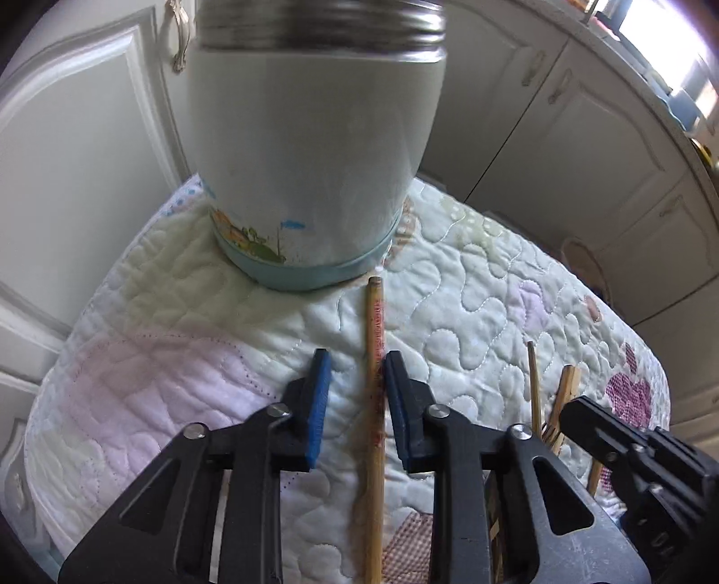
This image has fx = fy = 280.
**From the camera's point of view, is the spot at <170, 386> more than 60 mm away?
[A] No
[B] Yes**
B

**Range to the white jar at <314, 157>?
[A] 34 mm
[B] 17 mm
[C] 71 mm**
C

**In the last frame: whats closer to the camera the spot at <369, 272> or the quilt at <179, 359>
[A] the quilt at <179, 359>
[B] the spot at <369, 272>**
A

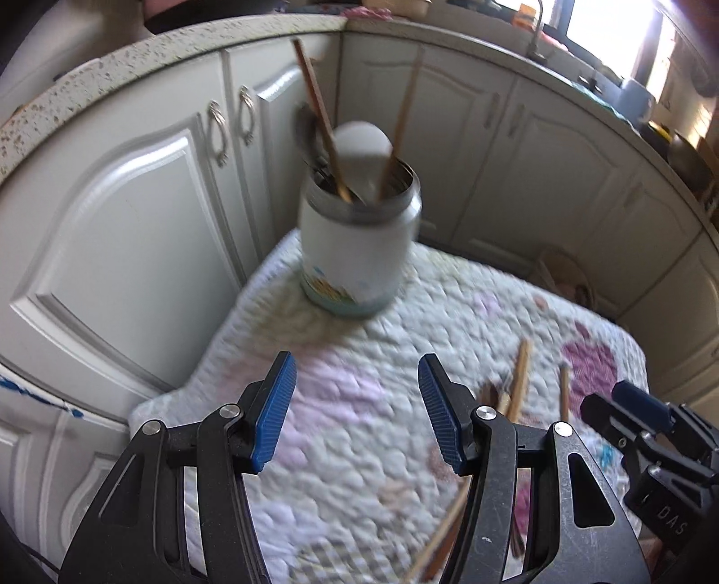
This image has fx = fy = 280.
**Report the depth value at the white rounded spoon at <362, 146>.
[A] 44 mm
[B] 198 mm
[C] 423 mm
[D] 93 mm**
B

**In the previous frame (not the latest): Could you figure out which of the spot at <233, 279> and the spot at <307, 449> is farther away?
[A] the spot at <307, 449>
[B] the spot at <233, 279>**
B

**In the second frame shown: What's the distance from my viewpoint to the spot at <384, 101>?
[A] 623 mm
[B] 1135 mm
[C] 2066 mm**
A

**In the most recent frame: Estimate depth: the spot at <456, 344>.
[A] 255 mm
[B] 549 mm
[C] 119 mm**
A

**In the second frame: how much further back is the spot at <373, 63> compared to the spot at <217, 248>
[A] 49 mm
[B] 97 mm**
B

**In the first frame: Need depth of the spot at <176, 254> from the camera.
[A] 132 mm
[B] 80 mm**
A

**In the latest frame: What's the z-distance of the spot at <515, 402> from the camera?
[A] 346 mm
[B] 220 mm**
B

